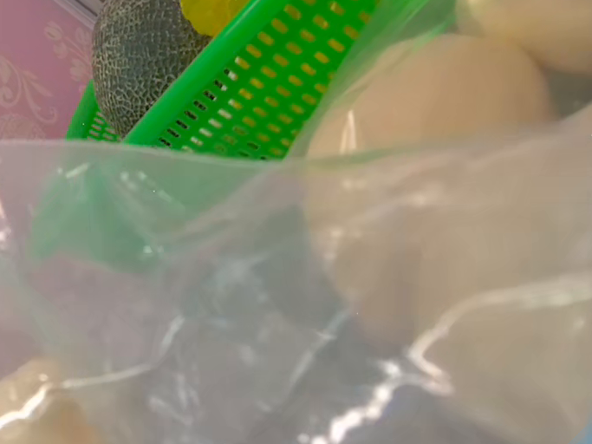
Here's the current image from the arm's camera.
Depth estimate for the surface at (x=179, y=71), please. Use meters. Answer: About 0.406 m
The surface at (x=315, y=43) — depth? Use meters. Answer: About 0.264 m
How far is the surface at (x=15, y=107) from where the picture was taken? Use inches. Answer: About 28.0 in
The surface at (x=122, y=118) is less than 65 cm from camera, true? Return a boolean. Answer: True
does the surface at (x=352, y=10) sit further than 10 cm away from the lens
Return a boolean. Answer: True
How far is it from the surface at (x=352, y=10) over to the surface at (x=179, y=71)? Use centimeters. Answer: About 18.1 cm
